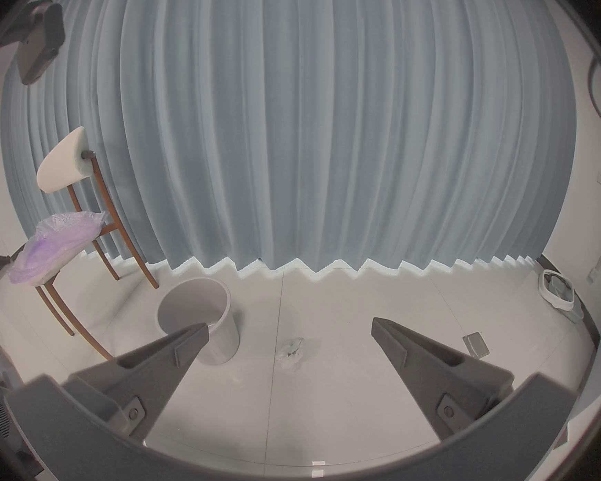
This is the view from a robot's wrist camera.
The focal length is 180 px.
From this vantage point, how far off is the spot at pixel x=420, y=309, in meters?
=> 0.623
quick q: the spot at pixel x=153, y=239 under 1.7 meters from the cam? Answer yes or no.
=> yes
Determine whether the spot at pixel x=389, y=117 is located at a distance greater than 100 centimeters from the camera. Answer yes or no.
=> no
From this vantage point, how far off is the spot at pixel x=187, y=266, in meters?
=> 0.875
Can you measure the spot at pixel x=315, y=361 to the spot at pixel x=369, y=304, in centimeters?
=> 30.8
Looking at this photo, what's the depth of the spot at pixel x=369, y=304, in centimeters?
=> 66.6
